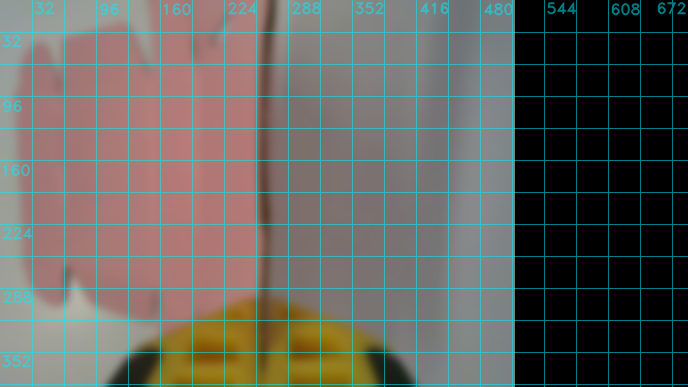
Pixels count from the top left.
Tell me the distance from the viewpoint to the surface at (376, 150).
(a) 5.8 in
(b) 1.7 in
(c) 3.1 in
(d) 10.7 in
(d)
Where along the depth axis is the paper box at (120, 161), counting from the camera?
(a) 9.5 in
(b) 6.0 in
(a)
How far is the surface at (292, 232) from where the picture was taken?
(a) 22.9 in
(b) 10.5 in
(b)
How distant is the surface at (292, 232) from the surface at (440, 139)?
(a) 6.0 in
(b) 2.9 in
(a)
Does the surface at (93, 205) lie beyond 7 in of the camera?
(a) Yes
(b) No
(a)
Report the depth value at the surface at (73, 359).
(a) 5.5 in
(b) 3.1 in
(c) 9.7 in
(c)
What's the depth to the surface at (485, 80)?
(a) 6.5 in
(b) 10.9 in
(b)
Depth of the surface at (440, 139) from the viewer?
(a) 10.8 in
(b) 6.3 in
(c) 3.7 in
(a)
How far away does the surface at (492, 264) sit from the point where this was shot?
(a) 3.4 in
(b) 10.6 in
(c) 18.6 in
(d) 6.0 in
(b)
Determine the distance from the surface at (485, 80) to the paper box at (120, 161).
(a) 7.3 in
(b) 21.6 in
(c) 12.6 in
(c)
